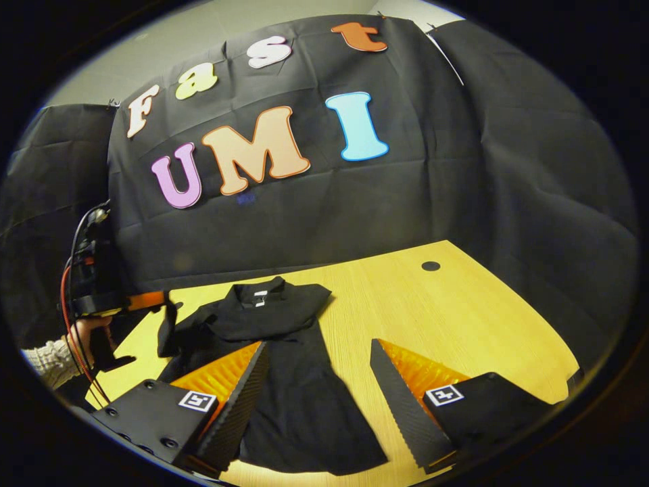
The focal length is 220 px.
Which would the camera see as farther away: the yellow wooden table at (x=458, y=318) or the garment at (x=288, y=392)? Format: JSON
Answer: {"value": "yellow wooden table"}
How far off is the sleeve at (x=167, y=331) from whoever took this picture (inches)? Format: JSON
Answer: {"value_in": 12.2}
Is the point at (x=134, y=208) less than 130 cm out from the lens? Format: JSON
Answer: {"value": true}
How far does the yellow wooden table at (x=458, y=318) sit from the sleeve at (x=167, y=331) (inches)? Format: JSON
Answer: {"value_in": 21.6}
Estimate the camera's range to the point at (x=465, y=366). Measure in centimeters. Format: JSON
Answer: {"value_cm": 23.0}
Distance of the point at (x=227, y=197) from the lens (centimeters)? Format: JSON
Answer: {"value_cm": 76.8}
